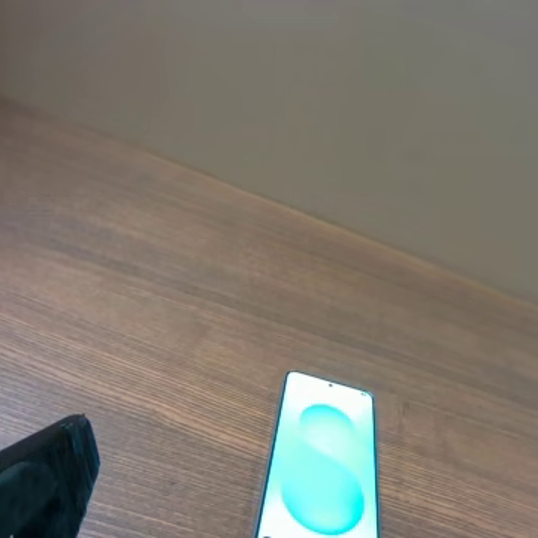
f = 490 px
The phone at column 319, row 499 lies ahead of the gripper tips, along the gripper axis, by 122 mm.
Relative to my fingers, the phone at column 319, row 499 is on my left.
